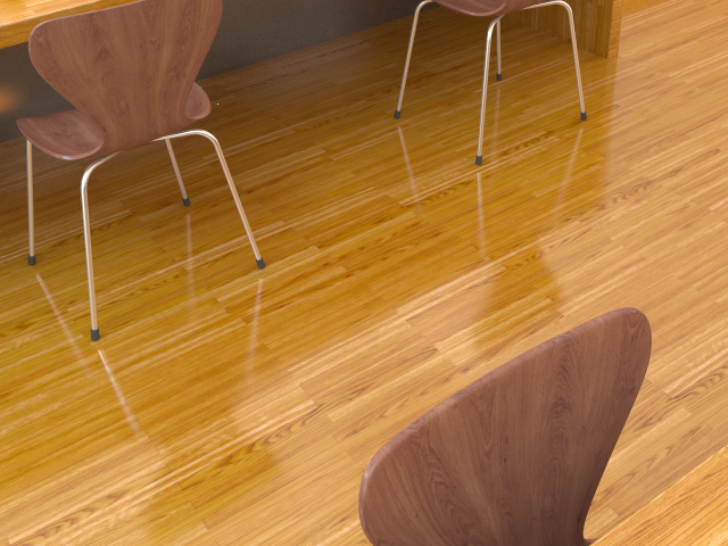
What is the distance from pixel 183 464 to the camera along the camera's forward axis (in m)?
1.86

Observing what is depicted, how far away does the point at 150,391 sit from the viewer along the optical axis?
2025mm

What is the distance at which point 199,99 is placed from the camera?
2.20 metres

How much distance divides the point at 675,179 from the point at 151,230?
1.35m

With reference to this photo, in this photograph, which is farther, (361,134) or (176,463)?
(361,134)

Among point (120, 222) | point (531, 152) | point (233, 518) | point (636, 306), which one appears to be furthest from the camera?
point (531, 152)

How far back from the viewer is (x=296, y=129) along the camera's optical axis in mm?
2921

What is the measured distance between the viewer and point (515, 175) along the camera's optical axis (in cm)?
265

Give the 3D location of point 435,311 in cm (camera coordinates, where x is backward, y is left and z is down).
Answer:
(-220, -16, 8)

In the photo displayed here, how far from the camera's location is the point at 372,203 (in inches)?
101

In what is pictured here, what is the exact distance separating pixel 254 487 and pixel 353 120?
1424 mm

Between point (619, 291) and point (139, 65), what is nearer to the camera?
point (139, 65)

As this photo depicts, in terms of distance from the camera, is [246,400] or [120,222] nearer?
[246,400]

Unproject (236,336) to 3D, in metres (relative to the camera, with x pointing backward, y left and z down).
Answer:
(-2.16, 0.27, 0.13)

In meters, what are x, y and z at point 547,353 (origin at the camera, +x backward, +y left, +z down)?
(-1.01, -0.19, 0.08)

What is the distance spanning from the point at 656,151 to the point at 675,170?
0.35 feet

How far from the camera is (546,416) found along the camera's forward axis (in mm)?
1049

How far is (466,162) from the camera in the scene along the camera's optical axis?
2725 mm

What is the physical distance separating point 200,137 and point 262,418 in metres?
1.19

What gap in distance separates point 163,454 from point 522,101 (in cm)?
165

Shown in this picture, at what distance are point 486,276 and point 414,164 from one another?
1.80 feet

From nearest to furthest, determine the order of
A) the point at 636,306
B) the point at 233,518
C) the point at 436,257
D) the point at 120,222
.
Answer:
the point at 233,518 < the point at 636,306 < the point at 436,257 < the point at 120,222

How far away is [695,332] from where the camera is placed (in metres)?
2.10
